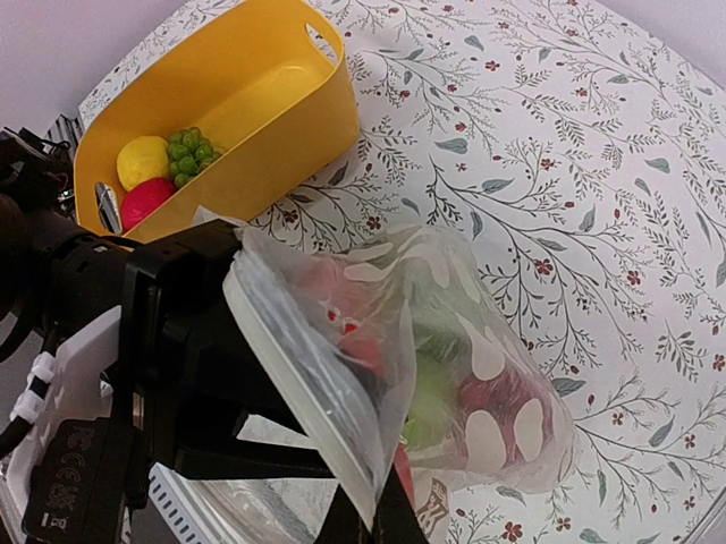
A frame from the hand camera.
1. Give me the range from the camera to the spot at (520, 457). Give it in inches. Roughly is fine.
The camera is 10 in from the spot at (520, 457).
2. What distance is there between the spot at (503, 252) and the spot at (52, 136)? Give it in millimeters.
I'd say 864 mm.
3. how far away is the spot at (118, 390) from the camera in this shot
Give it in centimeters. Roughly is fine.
11 cm.
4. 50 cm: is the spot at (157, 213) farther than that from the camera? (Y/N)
N
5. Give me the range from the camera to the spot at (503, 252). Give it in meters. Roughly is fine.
Looks like 0.33 m.
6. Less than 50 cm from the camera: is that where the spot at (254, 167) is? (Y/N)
Y
